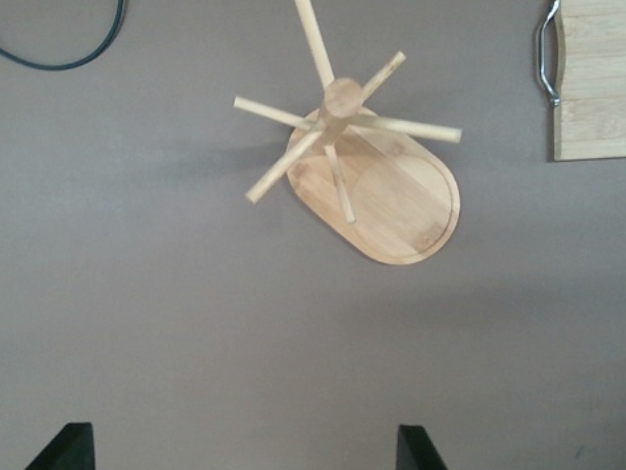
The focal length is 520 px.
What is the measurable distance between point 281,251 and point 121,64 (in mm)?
290

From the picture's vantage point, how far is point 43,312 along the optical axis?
0.613 metres

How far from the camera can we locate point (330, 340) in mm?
629

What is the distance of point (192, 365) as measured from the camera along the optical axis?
625 mm

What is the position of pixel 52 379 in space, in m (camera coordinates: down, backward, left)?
(0.182, -0.619, 0.330)

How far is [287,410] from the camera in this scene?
633 millimetres

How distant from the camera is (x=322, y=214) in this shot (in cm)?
60.7

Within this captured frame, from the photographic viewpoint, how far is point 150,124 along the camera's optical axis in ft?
1.980

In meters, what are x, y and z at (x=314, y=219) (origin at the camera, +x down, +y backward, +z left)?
(-0.018, -0.618, -0.001)

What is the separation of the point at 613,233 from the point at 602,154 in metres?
0.095

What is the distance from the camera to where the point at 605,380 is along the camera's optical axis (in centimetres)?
64.4

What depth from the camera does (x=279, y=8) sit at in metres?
0.600

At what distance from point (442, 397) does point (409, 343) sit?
8.1 centimetres

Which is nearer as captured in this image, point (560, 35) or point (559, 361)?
point (560, 35)

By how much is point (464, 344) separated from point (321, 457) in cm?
22.8

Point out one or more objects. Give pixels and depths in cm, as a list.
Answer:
- peg rack (358, 161): 60.5 cm
- cutting board (618, 82): 60.3 cm

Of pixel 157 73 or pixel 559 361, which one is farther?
pixel 559 361
